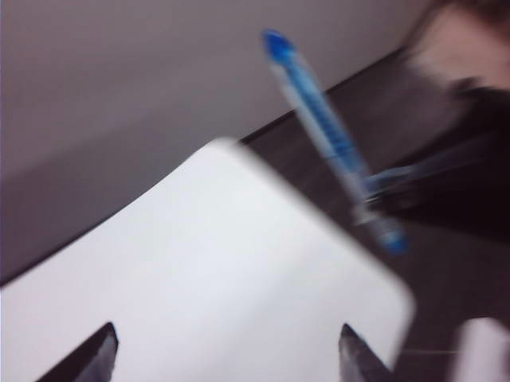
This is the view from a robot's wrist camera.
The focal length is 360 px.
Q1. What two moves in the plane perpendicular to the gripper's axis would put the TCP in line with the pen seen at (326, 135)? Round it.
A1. Right: 4 cm; up: 2 cm.

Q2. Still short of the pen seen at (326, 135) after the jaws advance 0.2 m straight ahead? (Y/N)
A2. N.

